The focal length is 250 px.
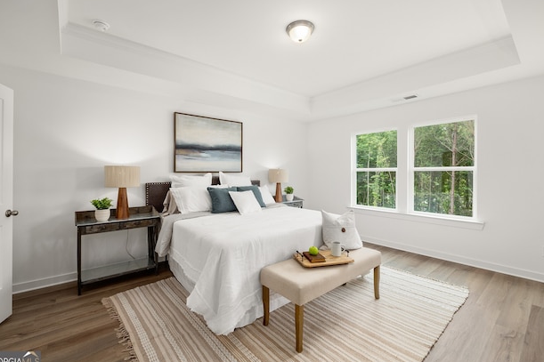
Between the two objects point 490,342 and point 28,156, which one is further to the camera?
point 28,156

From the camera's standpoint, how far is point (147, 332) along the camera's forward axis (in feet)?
6.58

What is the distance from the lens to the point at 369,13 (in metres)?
2.24

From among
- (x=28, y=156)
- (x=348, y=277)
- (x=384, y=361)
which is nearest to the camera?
(x=384, y=361)

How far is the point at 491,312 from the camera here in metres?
2.34

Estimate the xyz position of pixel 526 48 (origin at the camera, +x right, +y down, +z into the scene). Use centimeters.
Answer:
(237, -124, 238)

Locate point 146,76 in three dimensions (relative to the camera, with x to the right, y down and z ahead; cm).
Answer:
(-146, -121, 291)

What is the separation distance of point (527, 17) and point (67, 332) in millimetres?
4324

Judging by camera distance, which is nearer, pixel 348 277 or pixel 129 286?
pixel 348 277

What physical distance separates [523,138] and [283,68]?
3082 mm

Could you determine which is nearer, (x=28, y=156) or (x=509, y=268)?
(x=28, y=156)

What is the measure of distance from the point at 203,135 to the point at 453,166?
3.79 meters

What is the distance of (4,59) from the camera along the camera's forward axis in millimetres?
2457

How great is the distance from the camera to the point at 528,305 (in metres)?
2.46

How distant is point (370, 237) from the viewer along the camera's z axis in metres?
4.60

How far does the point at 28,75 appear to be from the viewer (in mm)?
2659

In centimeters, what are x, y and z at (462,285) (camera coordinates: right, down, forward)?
(217, 119, 291)

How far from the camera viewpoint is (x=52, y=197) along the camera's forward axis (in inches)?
111

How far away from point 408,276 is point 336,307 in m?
1.28

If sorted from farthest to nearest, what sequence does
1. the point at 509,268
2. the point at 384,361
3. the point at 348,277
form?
the point at 509,268
the point at 348,277
the point at 384,361

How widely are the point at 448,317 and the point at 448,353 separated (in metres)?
0.51

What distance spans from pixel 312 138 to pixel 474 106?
110 inches

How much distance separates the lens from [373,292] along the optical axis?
272 cm
